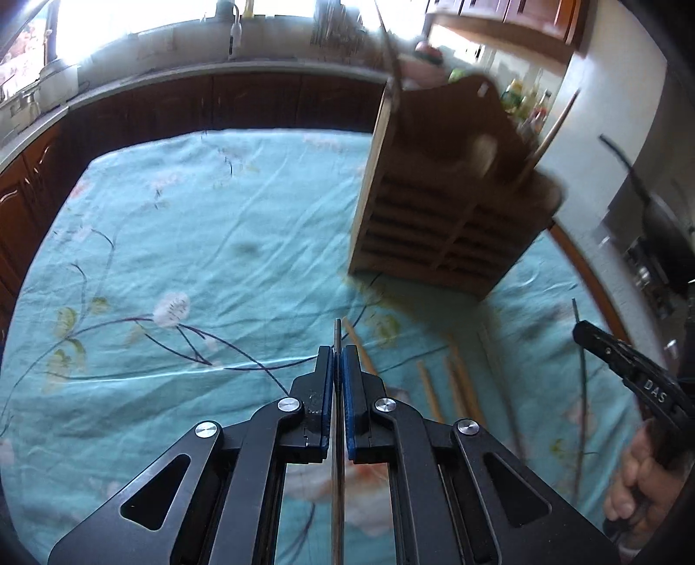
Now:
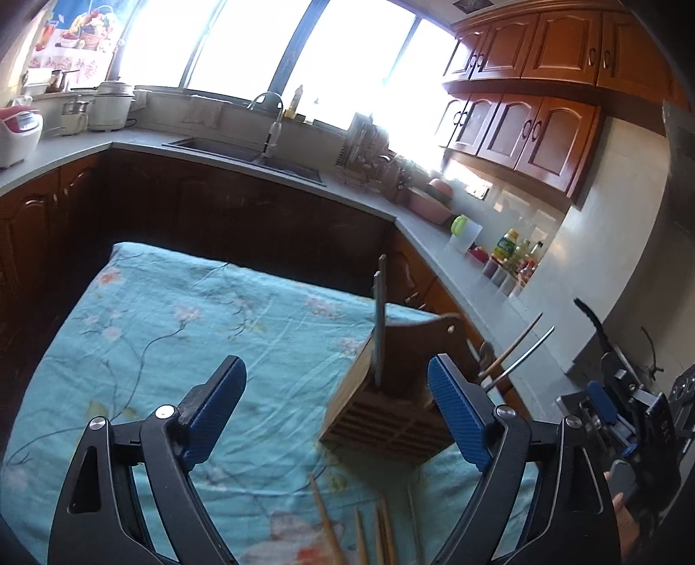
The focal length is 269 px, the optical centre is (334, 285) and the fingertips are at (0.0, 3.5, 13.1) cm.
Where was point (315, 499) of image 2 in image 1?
[359, 357]
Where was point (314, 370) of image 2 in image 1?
[326, 196]
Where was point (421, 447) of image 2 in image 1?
[487, 259]
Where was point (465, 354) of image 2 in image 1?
[508, 126]
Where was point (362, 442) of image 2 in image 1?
[407, 262]
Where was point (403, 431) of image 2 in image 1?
[460, 229]
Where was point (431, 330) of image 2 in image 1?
[458, 92]
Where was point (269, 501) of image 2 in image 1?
[290, 372]
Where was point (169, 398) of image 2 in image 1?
[144, 268]
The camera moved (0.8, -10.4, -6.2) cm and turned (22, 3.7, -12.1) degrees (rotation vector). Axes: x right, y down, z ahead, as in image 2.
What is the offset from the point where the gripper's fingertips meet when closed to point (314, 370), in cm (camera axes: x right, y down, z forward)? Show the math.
Same point in image 1: (326, 196)
Lens distortion: too large to triangulate
Depth ≈ 35.9 cm
Right of the camera ≈ -2.7 cm
Down from the camera ≈ 11.9 cm
From the fingertips = (right, down, depth) − fingertips = (-2.7, 11.9, 35.9) − (0.0, 3.5, 13.1) = (-2.7, 8.4, 22.8) cm
Between the fingers? no
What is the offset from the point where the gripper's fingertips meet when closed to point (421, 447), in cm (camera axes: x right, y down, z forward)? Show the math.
Same point in image 1: (487, 259)
Lens distortion: too large to triangulate
Depth ≈ 25.2 cm
Right of the camera ≈ 9.9 cm
Down from the camera ≈ 18.4 cm
From the fingertips = (right, down, depth) − fingertips = (9.9, 18.4, 25.2) − (0.0, 3.5, 13.1) = (9.9, 14.9, 12.1) cm
Between the fingers? no
